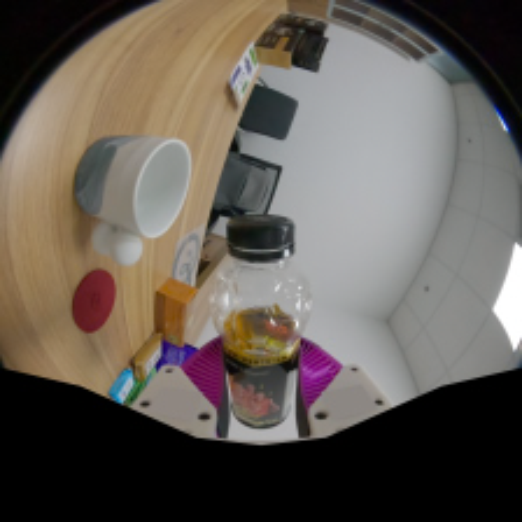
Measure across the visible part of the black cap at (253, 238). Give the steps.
Physical size ≈ 3.3 cm
Opposite edges: (227, 238), (294, 238)
Apparent size = 294 - 227 = 67 px
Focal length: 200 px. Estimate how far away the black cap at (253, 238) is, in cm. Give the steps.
Distance = focal length * physical size / apparent size = 200 * 3.3 / 67 = 9.9 cm
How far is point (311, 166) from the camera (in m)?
1.428
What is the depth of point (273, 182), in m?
1.285
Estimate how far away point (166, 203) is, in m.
0.187
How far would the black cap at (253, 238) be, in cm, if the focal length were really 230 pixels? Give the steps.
Distance = focal length * physical size / apparent size = 230 * 3.3 / 67 = 11.3 cm
